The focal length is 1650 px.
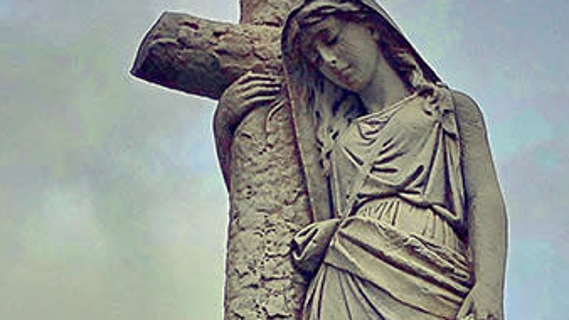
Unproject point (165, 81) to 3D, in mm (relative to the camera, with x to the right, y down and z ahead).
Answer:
(-735, -485, 10218)

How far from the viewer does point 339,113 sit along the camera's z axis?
9786 mm

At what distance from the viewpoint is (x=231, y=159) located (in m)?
10.0

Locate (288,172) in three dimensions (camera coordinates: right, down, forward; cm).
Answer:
(2, 7, 980)

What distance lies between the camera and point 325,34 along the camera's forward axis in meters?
9.62

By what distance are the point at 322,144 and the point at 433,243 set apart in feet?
3.58

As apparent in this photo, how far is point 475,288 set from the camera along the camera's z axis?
8823 mm

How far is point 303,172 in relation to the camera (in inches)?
383

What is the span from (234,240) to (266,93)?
37.8 inches

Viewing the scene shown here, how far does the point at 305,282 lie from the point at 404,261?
72cm

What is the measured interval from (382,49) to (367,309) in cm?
170

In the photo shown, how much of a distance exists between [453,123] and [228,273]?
5.11 ft

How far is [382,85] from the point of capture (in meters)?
9.68

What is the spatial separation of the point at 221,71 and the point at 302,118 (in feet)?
2.21

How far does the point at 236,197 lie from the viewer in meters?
9.81

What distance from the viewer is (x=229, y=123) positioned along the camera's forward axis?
10044 mm

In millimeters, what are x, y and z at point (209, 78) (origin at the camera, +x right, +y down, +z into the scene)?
(-462, -503, 10177)

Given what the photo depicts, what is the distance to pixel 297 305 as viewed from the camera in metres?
9.28
